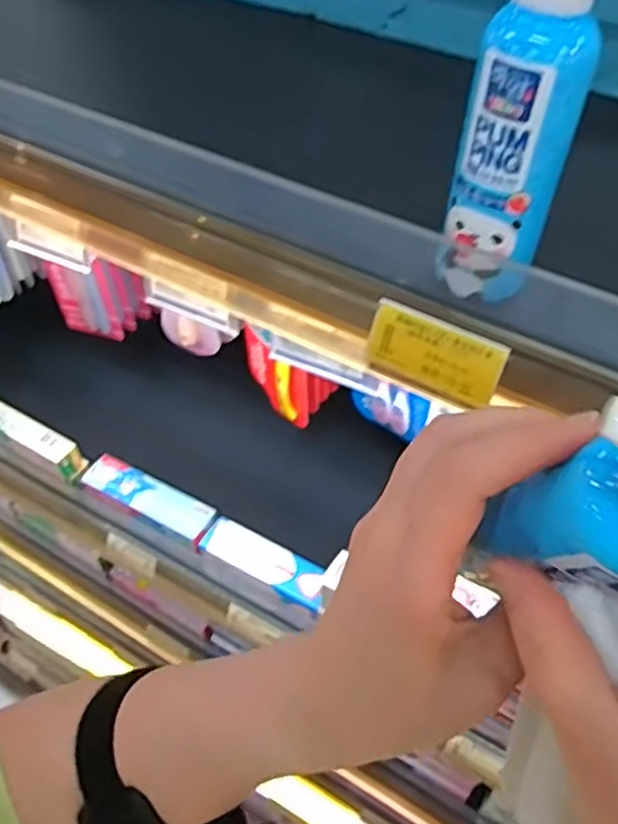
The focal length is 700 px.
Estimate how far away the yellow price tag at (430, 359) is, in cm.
33.8
